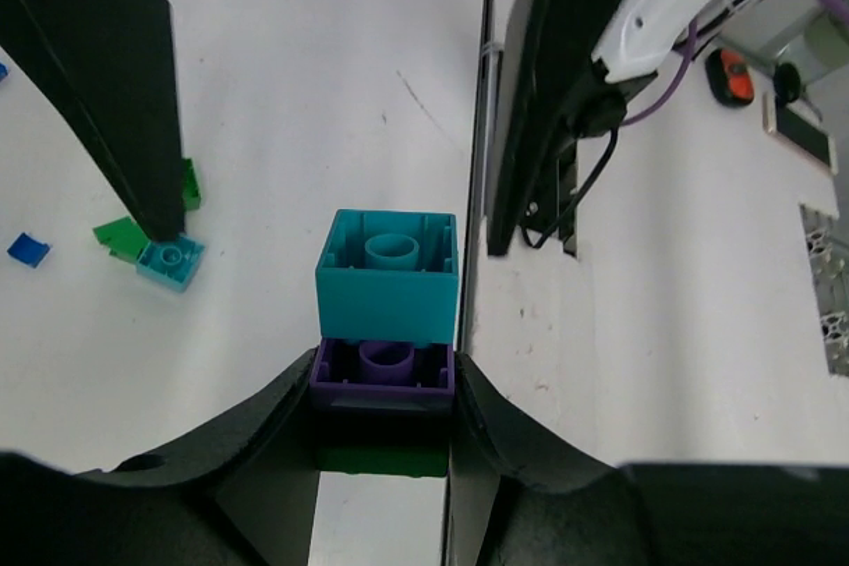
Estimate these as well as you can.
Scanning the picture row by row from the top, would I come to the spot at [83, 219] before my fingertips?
Yes.

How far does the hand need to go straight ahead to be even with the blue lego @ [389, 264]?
Approx. 0.5 centimeters.

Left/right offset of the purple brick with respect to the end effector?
Something like 0.9 centimeters left.

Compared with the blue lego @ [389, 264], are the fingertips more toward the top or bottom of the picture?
The fingertips are closer to the bottom edge than the blue lego @ [389, 264].

